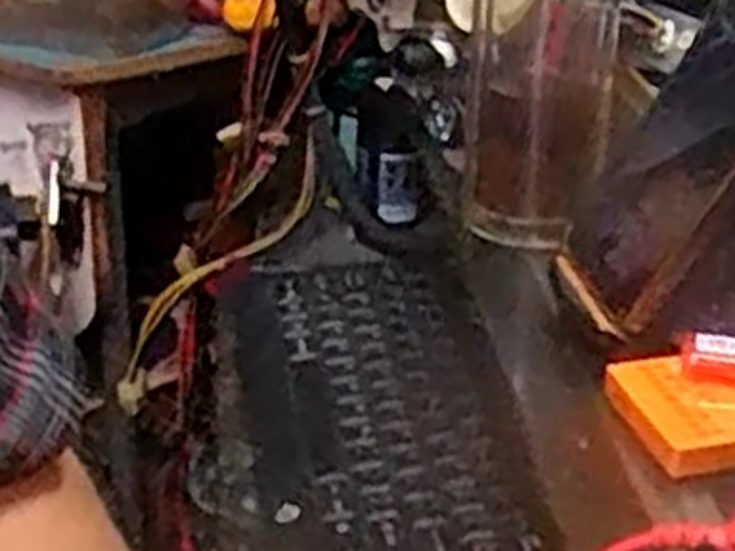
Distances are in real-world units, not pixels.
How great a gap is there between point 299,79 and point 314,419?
0.251 metres

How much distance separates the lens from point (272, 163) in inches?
33.98

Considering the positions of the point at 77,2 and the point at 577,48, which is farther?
the point at 77,2

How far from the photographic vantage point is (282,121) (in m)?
0.851

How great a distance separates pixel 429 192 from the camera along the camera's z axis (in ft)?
2.935

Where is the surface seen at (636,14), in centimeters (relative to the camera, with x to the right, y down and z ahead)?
(13.3, -12.9, 65.0)

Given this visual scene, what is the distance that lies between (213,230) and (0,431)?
1.851ft

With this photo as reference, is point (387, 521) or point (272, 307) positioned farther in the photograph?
point (272, 307)

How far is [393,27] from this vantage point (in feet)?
2.599

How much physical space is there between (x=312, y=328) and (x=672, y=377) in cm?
30.1

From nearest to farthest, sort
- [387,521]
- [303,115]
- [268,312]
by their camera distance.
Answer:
[387,521] < [268,312] < [303,115]

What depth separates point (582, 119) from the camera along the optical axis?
0.636 m

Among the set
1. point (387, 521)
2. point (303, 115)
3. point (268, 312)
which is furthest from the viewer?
point (303, 115)

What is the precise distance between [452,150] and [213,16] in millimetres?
268

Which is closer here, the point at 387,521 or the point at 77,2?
the point at 387,521

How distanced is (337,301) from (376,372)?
9.1 centimetres

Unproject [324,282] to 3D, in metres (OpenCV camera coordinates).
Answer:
(-0.026, 0.004, 0.816)

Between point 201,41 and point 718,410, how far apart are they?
1.708 ft

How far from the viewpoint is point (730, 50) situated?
0.607 metres

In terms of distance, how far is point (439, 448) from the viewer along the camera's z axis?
636 millimetres

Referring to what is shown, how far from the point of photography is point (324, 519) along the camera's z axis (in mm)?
610

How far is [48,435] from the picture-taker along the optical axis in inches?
14.37

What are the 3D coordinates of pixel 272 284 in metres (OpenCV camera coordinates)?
(-0.057, 0.005, 0.813)
